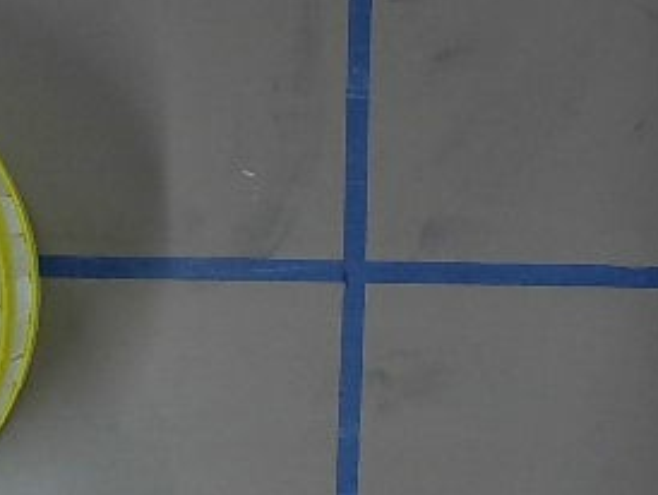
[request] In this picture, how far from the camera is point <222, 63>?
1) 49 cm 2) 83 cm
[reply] 1) 49 cm
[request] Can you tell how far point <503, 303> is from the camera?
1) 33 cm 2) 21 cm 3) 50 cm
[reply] 3) 50 cm
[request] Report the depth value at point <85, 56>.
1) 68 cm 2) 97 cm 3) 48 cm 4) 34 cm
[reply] 3) 48 cm
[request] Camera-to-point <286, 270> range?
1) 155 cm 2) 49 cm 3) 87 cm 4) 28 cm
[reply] 2) 49 cm
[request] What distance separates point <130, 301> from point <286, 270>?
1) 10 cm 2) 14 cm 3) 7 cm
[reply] 3) 7 cm
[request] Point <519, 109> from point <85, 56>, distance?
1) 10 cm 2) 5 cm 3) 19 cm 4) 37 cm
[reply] 3) 19 cm
